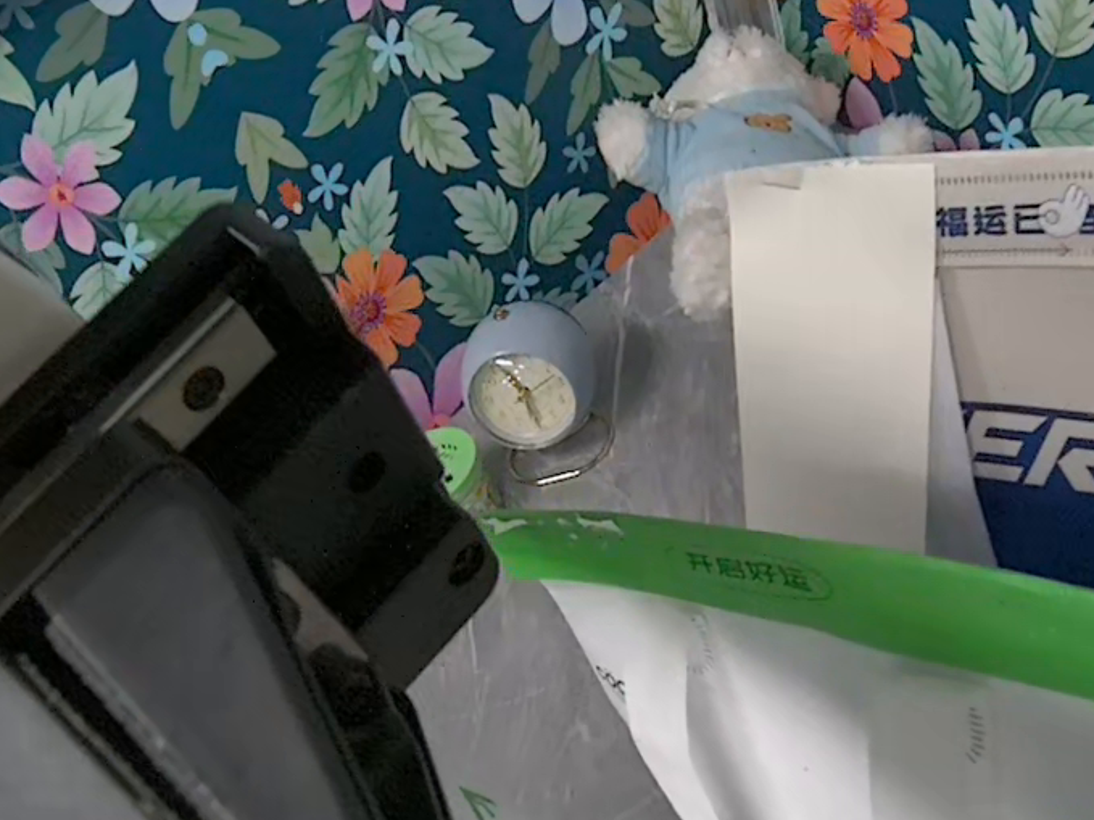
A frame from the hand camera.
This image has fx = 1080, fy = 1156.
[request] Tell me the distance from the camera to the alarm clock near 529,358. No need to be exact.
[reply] About 68 cm
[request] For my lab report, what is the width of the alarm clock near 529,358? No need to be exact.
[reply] About 8 cm
